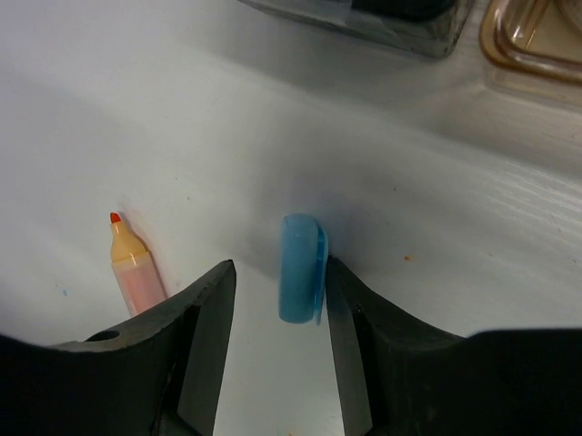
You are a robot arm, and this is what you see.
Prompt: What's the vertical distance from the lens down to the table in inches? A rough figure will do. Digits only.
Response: 5

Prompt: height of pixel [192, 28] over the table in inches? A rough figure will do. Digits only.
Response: 0

